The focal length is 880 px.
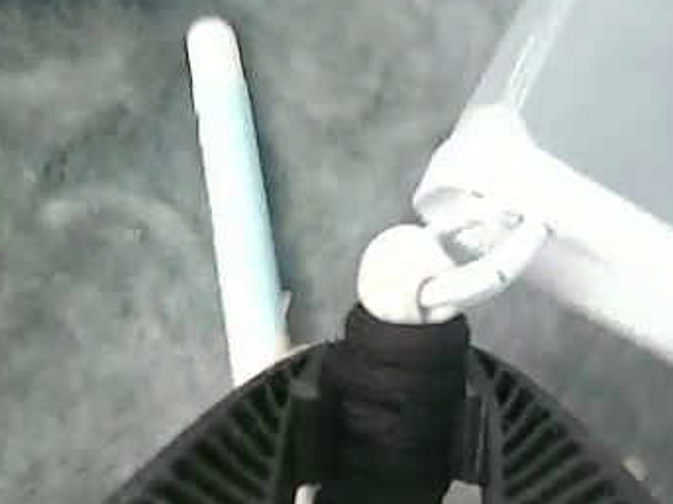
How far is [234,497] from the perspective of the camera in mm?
100

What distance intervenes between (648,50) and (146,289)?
0.422 ft

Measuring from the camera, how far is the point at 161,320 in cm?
20.1

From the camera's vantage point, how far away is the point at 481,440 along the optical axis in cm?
11.7

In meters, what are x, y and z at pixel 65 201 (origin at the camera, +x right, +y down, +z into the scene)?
(-0.060, -0.011, 0.207)

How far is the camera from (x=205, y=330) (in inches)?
7.88

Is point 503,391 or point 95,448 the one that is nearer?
point 503,391

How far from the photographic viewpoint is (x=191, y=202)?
0.671ft

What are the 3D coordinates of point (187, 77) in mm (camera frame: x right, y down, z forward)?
(-34, -40, 209)

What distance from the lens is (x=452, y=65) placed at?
204 millimetres

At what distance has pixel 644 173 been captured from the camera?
0.650 feet

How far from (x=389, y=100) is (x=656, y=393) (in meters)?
0.090

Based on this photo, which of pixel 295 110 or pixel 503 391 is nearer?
pixel 503 391

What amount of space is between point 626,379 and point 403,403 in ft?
0.292

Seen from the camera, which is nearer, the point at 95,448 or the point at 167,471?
the point at 167,471

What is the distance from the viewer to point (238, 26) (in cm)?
20.9

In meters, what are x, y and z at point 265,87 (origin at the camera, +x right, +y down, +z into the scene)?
(-0.016, -0.038, 0.207)

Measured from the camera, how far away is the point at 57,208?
0.206 meters

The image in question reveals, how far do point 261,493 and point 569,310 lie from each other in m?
0.111

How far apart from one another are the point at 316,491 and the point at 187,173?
0.097 metres

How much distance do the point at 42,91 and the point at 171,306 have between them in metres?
0.058
